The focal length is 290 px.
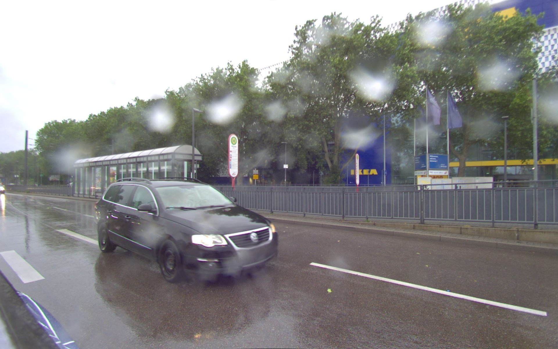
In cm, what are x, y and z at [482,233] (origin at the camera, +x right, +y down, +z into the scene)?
(448, 125, 627)

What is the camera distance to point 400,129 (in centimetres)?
3536

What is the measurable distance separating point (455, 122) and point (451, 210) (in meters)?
28.3

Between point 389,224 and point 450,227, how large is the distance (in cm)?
138

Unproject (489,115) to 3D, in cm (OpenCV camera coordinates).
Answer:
(2194, -580, 2962)

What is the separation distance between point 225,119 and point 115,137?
34113mm

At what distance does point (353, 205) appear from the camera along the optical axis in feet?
27.4

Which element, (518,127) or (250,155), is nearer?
(518,127)

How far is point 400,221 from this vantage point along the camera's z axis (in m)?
7.71

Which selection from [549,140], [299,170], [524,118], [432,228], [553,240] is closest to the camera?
[553,240]

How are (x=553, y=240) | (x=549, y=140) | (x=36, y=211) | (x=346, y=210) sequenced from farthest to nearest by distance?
(x=549, y=140) → (x=36, y=211) → (x=346, y=210) → (x=553, y=240)

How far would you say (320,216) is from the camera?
9289mm

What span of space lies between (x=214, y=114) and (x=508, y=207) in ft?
133

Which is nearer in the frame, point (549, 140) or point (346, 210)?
point (346, 210)

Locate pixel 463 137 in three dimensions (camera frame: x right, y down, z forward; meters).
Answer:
(24.08, -4.43, 36.87)

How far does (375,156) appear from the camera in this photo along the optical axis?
191ft

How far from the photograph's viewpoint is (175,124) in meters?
44.3

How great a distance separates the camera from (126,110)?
212 ft

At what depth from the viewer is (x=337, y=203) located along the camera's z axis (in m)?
8.69

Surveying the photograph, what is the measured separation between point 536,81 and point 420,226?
374 cm

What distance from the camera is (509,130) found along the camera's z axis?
27.7 m

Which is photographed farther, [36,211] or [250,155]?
[250,155]

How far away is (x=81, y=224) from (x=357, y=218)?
9.26 meters
